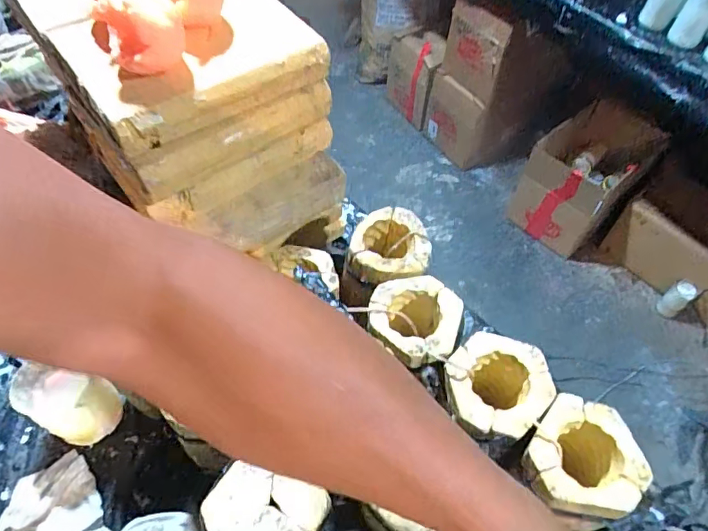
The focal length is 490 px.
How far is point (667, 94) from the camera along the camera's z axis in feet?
3.989

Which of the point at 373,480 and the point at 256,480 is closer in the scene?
the point at 373,480

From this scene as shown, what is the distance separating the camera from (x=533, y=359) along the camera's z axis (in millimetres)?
448

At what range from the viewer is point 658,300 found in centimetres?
155.3

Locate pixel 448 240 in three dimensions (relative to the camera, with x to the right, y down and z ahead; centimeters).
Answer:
(31.3, -8.2, 163.3)

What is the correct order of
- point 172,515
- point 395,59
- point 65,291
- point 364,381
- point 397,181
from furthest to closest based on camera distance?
point 395,59, point 397,181, point 172,515, point 364,381, point 65,291

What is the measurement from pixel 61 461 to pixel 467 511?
45.9cm

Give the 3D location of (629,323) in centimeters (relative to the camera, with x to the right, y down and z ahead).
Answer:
(83.3, 17.4, 149.0)

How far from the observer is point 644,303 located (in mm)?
1552

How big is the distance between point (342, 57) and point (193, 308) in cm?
233.2

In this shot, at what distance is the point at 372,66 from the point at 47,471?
6.462 ft

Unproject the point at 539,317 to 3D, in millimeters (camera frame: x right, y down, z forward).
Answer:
(553, 154, 1467)

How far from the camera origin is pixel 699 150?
51.48 inches

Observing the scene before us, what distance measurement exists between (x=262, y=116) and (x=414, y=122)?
1.580m

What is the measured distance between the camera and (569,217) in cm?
155.1

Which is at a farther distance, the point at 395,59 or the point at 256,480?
the point at 395,59

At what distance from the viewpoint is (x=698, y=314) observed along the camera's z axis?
57.93 inches

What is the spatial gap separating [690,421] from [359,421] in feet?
4.550

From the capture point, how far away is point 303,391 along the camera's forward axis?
226mm

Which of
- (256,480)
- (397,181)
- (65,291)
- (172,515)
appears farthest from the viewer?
(397,181)

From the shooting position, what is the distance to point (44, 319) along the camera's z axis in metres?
0.190

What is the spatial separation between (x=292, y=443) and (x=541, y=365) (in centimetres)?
28.6
